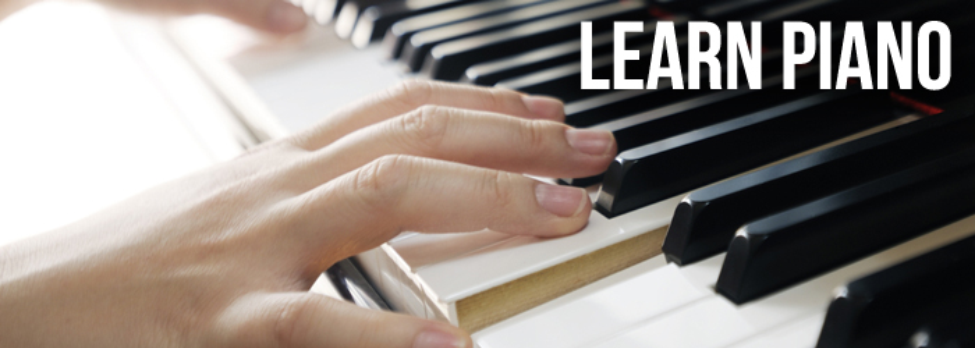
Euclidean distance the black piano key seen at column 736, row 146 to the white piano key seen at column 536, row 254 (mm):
55
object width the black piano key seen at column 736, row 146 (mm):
12
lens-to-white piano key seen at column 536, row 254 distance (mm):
238
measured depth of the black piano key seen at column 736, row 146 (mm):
256
